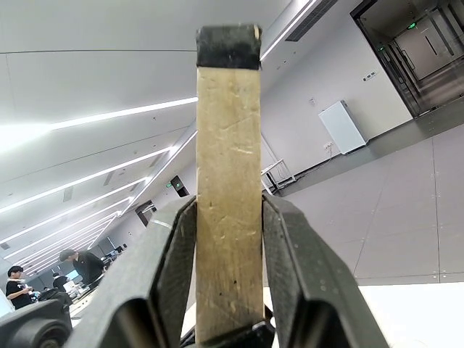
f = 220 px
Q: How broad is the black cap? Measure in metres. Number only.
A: 0.019
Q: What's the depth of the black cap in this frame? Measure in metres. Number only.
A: 0.095
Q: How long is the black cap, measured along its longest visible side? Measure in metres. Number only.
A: 0.028
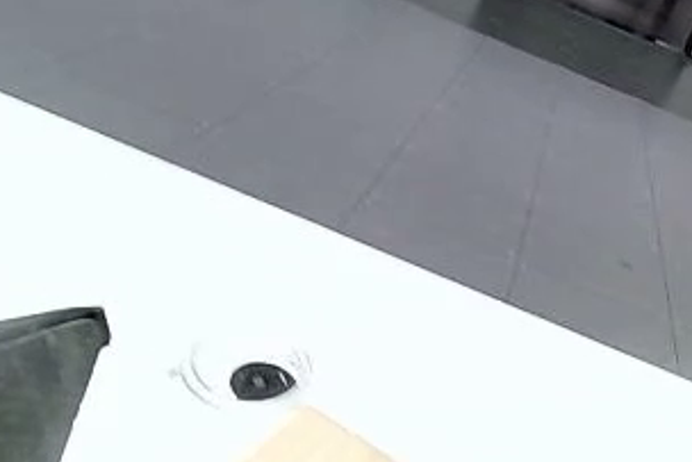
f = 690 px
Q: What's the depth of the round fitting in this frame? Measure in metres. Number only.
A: 0.358
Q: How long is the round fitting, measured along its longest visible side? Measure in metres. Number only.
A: 0.068
